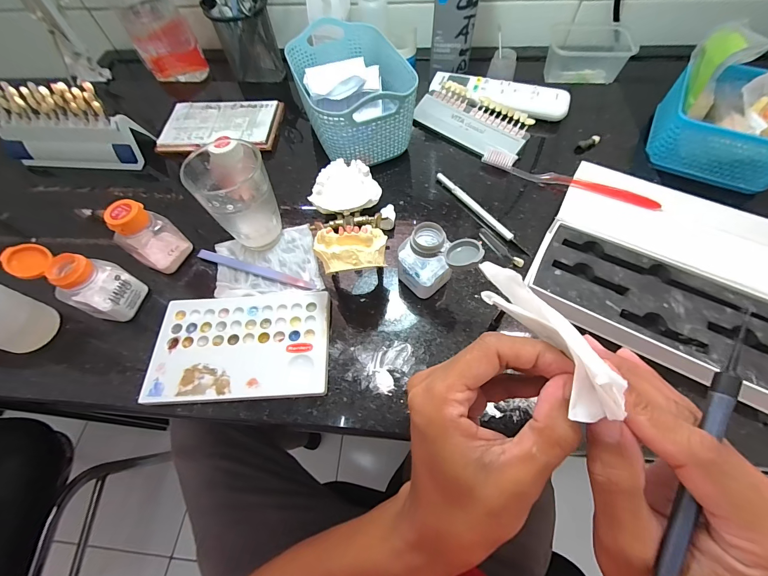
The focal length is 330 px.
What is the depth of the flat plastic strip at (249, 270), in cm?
33.3
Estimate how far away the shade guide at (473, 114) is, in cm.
41.2
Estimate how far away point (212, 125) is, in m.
0.431
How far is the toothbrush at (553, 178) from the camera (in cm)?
36.3
